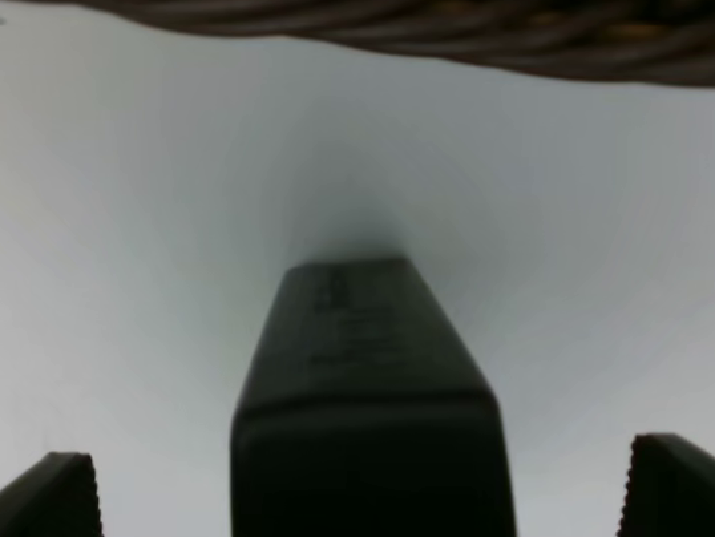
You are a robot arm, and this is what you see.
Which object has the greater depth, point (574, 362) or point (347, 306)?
The more distant is point (574, 362).
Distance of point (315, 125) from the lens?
It's about 0.179 m away.
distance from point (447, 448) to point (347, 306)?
Straight line: 0.048 m.
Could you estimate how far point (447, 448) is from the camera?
Roughly 0.091 m from the viewpoint.
